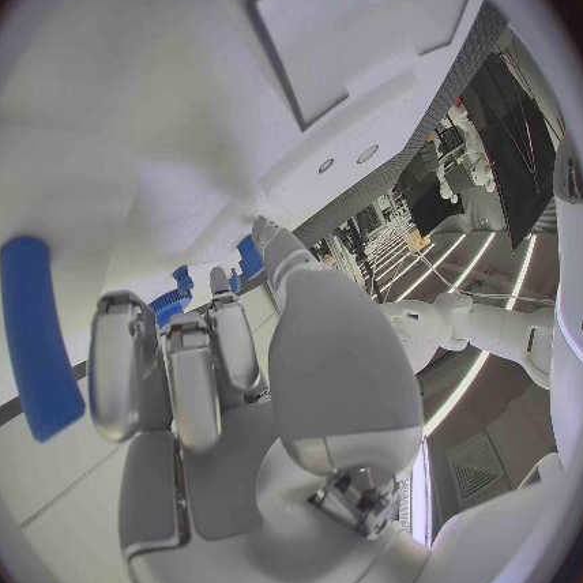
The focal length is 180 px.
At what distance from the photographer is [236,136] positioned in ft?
0.21

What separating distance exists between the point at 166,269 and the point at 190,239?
32 millimetres

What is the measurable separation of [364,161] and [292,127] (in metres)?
0.11

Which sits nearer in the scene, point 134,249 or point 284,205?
point 134,249

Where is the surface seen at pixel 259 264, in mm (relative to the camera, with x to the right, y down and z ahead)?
(-26, -17, 149)

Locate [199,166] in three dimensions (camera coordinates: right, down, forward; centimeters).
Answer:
(-3.8, -4.2, 6.5)

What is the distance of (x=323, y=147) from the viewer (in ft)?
0.32

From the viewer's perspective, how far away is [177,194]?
0.07 metres

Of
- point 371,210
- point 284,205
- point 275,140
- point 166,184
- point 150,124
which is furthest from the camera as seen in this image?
point 371,210

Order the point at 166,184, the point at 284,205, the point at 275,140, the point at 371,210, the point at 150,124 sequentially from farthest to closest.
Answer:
the point at 371,210 → the point at 284,205 → the point at 275,140 → the point at 166,184 → the point at 150,124

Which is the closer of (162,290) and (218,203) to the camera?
(218,203)

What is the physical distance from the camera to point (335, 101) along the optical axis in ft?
0.15

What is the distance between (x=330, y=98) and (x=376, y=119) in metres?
0.08

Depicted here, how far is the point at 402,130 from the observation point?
135 mm

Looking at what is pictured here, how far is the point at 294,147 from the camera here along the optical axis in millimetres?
93

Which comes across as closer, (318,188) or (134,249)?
(134,249)

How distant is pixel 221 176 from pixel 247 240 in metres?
0.07

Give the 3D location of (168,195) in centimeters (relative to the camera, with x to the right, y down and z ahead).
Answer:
(-5.3, -3.4, 6.5)

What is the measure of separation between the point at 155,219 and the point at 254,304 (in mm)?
1336

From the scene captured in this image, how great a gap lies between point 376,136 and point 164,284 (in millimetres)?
202

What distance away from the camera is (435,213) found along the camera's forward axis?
2322mm

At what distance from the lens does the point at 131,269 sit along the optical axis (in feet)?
0.28

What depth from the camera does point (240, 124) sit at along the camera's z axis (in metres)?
0.06
